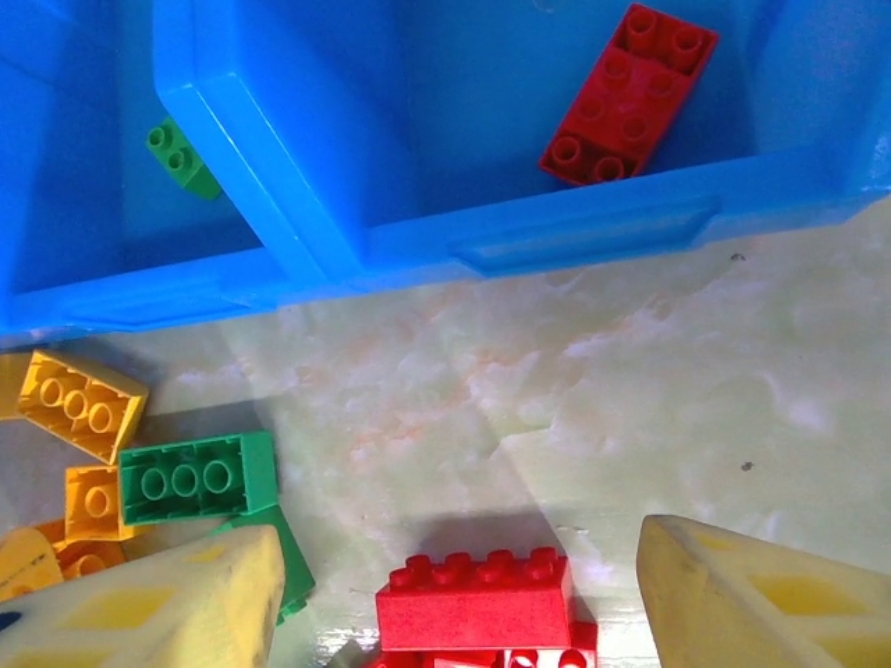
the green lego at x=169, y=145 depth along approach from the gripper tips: 17.9 cm
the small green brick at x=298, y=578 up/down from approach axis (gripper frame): 11.1 cm down
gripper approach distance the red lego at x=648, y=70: 13.1 cm
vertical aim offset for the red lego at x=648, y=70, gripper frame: 7.7 cm up
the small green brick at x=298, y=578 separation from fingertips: 15.6 cm
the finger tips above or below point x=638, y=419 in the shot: below
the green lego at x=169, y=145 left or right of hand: left
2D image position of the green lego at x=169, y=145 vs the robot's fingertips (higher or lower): higher
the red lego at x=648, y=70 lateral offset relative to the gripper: 6.5 cm right
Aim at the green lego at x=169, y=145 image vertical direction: up
